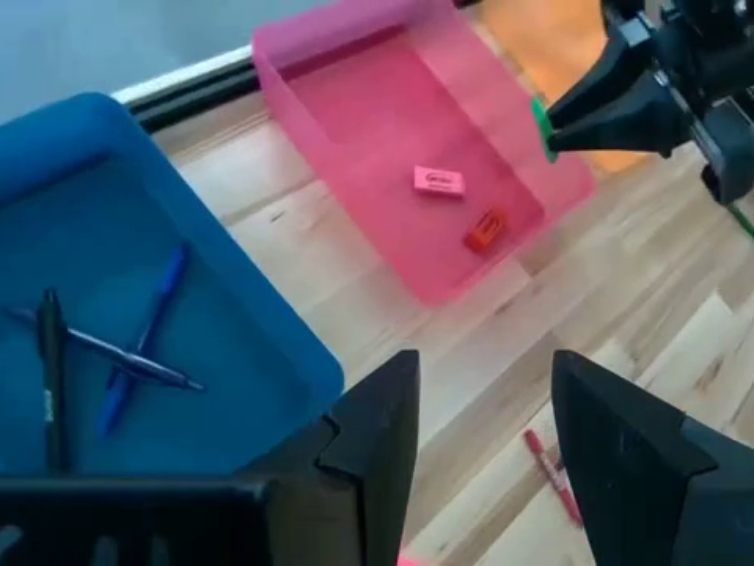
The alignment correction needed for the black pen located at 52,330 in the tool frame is 265 millimeters to the left and 81 millimeters down.
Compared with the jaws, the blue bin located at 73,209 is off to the left.
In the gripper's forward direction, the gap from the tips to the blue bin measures 256 millimeters.
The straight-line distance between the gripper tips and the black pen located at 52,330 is 340 millimeters.
